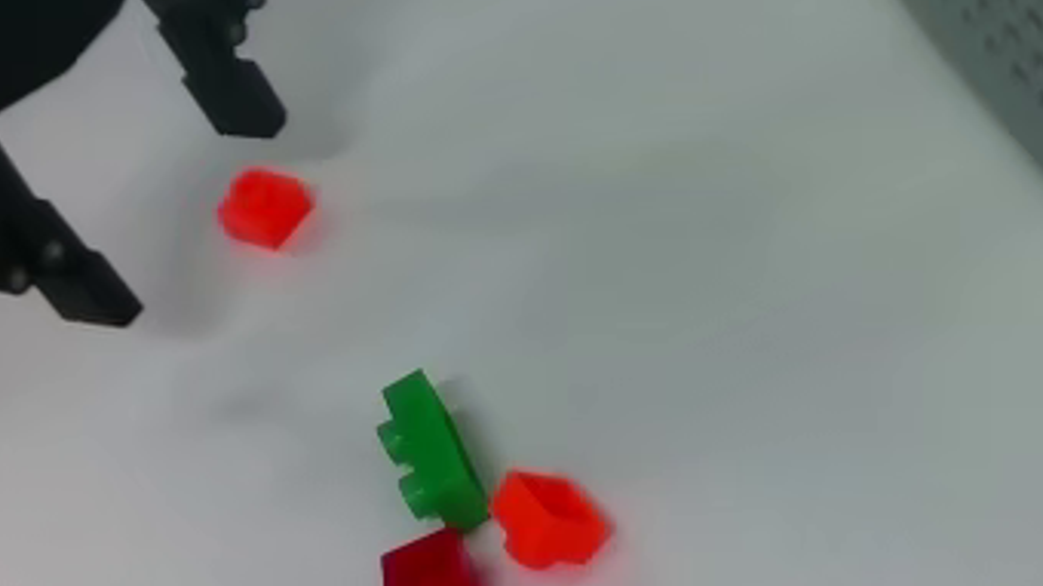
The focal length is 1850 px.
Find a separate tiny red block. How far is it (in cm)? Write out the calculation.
Location: (265, 210)
Edge pixels: (225, 196), (306, 223)
Apparent size = √((306 − 225)² + (223 − 196)²) = 85 px
Actual size ≈ 1.9 cm
Depth = focal length × actual size / apparent size = 1850 × 1.9 / 85 = 41.4 cm
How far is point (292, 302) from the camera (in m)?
0.416
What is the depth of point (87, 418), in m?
0.411
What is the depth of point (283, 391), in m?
0.398
